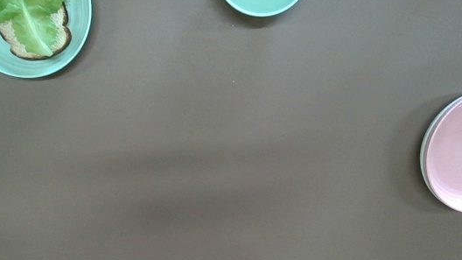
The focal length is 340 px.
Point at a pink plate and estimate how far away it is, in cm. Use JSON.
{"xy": [444, 151], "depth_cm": 52.9}
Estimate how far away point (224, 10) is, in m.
0.508
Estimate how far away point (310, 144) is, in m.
0.545
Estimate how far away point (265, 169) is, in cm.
55.2
